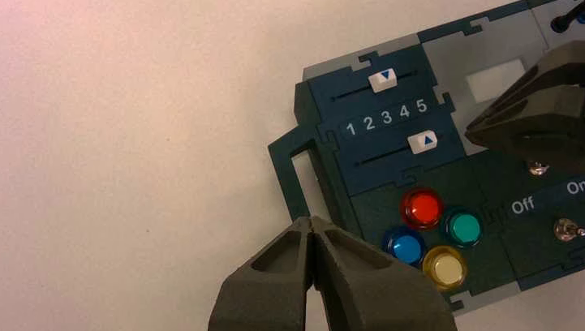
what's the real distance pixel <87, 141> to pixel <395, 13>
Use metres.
About 0.350 m.
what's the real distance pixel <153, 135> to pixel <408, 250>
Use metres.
About 0.264 m.
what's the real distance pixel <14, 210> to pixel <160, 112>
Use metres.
About 0.174 m.
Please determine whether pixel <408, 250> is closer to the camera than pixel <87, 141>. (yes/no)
Yes.
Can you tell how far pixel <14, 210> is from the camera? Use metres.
About 0.342 m.
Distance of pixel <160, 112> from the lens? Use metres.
About 0.359 m.
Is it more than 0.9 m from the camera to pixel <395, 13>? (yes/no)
No.
